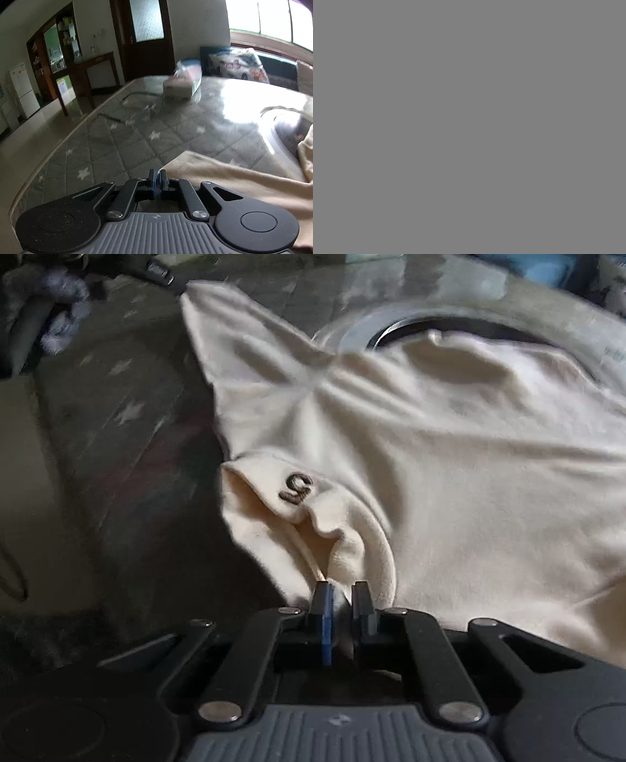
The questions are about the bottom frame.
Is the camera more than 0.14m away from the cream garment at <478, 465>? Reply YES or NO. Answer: YES
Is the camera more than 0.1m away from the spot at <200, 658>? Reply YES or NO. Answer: NO
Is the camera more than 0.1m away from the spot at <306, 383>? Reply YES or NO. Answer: YES
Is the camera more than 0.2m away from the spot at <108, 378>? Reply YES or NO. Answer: YES
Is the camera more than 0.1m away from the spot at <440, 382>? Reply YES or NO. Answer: YES
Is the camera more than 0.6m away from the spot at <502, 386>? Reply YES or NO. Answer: NO
